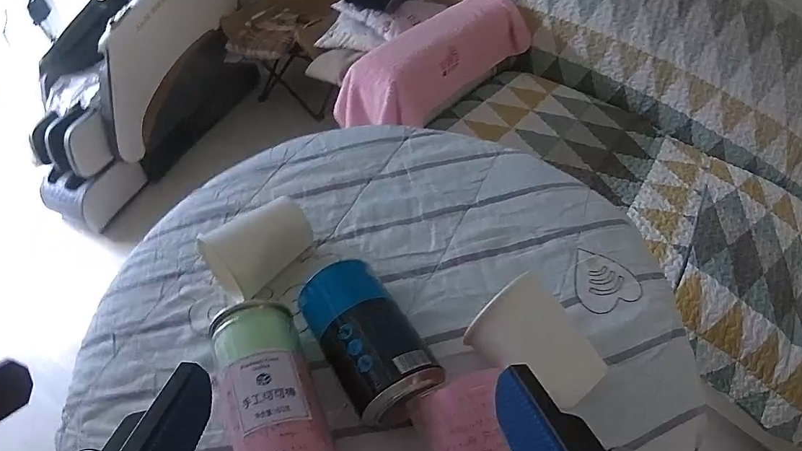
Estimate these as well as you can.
### how wide is the blue-black can, more than 0.04 meters?
Yes.

### Checking: how far is the white paper cup located at (x=525, y=326) from the blue-black can located at (x=381, y=361) in m? Just the number.
0.095

